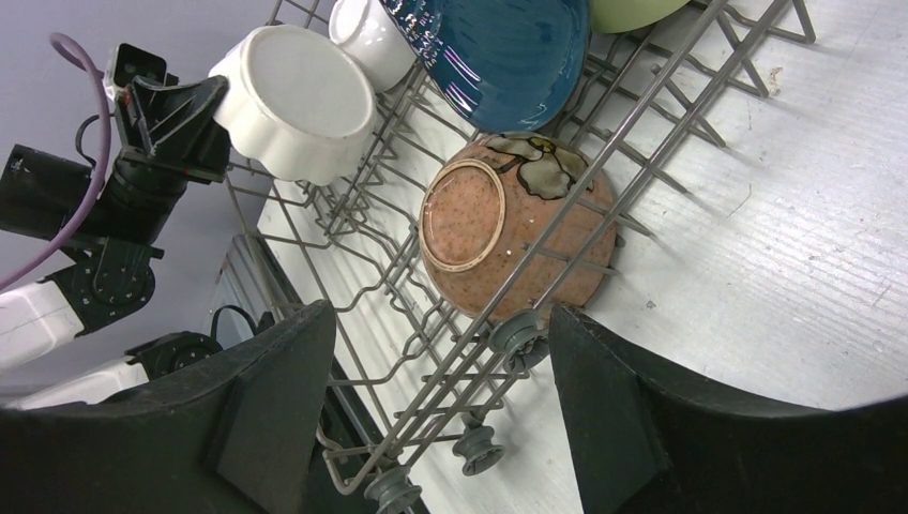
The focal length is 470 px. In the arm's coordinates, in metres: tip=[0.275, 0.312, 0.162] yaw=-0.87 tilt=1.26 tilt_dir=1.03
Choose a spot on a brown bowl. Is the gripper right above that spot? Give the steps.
Brown bowl: at (499, 187)
Spot straight below the gripper: (644, 339)
Gap right in the picture ≈ -0.038 m
Gap up in the picture ≈ 0.079 m
Picture right, in the arm's axes = (cos(yaw), sin(yaw)) = (cos(-0.87), sin(-0.87)) = (0.645, -0.764)
Picture up, in the arm's axes = (-sin(yaw), cos(yaw)) = (0.764, 0.645)
Move = gap right * picture right + gap up * picture up = -0.038 * (0.645, -0.764) + 0.079 * (0.764, 0.645) = (0.036, 0.080) m
Target = tip + move = (0.275, 0.312) + (0.036, 0.080) = (0.311, 0.392) m
Length of the move = sqrt(0.036^2 + 0.080^2) = 0.088 m
Lined up (within 0.02 m)? 0.088 >= 0.02, so no
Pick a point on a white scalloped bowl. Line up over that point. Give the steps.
White scalloped bowl: at (294, 112)
Spot straight below the gripper: (644, 339)
Gap right in the picture ≈ -0.202 m
Gap up in the picture ≈ 0.177 m
Picture right, in the arm's axes = (cos(yaw), sin(yaw)) = (cos(-0.87), sin(-0.87)) = (0.645, -0.764)
Picture up, in the arm's axes = (-sin(yaw), cos(yaw)) = (0.764, 0.645)
Move = gap right * picture right + gap up * picture up = -0.202 * (0.645, -0.764) + 0.177 * (0.764, 0.645) = (0.005, 0.268) m
Target = tip + move = (0.275, 0.312) + (0.005, 0.268) = (0.280, 0.580) m
Length of the move = sqrt(0.005^2 + 0.268^2) = 0.268 m
Already lined up (within 0.02 m)? 0.268 >= 0.02, so no
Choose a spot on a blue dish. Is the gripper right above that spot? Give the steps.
Blue dish: at (499, 48)
Spot straight below the gripper: (644, 339)
Gap right in the picture ≈ -0.046 m
Gap up in the picture ≈ 0.179 m
Picture right, in the arm's axes = (cos(yaw), sin(yaw)) = (cos(-0.87), sin(-0.87)) = (0.645, -0.764)
Picture up, in the arm's axes = (-sin(yaw), cos(yaw)) = (0.764, 0.645)
Move = gap right * picture right + gap up * picture up = -0.046 * (0.645, -0.764) + 0.179 * (0.764, 0.645) = (0.107, 0.151) m
Target = tip + move = (0.275, 0.312) + (0.107, 0.151) = (0.382, 0.463) m
Length of the move = sqrt(0.107^2 + 0.151^2) = 0.185 m
Lined up (within 0.02 m)? 0.185 >= 0.02, so no
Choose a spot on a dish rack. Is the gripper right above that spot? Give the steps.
Dish rack: at (358, 225)
Spot straight below the gripper: (644, 339)
Gap right in the picture ≈ -0.276 m
Gap up in the picture ≈ 0.129 m
Picture right, in the arm's axes = (cos(yaw), sin(yaw)) = (cos(-0.87), sin(-0.87)) = (0.645, -0.764)
Picture up, in the arm's axes = (-sin(yaw), cos(yaw)) = (0.764, 0.645)
Move = gap right * picture right + gap up * picture up = -0.276 * (0.645, -0.764) + 0.129 * (0.764, 0.645) = (-0.079, 0.294) m
Target = tip + move = (0.275, 0.312) + (-0.079, 0.294) = (0.196, 0.606) m
Length of the move = sqrt((-0.079)^2 + 0.294^2) = 0.304 m
Lined up (within 0.02 m)? 0.304 >= 0.02, so no
